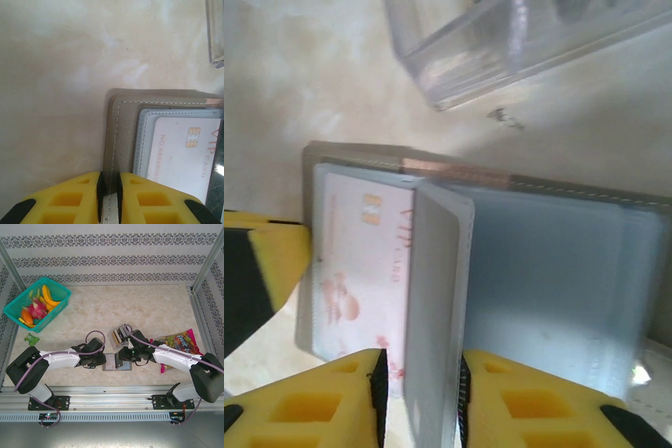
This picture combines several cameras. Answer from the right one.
1. What is the distance between the camera and the white credit card located at (359, 271)? In centimetres, please. Leave out the unit.
15.3
2. Quick one: depth of the surface at (656, 54)? In centimetres, please. Leave out the unit.
10.4
3. Tell me: the surface at (450, 116) or the surface at (563, 210), which is nearer the camera?
surface at (563, 210)
4. What is the Euclidean distance between the white credit card located at (359, 271) and the surface at (308, 408)? In centimetres, please. Leave out the unit.
8.6
5. ok so the surface at (598, 191) and the surface at (308, 408), which one is further away from the camera in this shot
surface at (598, 191)
